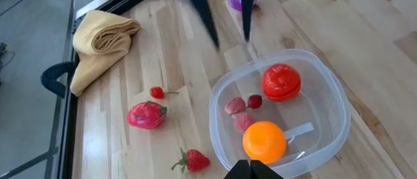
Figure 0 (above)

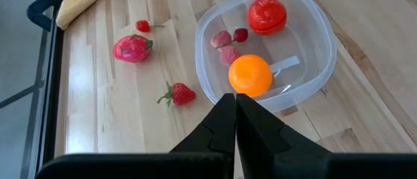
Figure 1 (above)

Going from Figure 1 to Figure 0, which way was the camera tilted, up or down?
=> Up.
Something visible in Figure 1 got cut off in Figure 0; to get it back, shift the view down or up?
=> Down.
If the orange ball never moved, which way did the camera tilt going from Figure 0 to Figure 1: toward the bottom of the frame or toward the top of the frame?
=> Toward the bottom of the frame.
